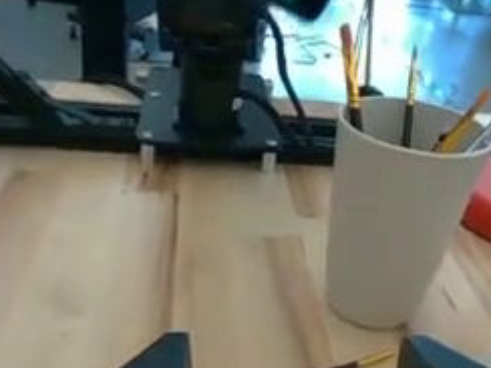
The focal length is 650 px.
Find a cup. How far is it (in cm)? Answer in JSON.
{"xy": [399, 188], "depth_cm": 33.8}
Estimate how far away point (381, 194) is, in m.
0.345
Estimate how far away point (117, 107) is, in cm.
62.1
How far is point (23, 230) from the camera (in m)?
0.460
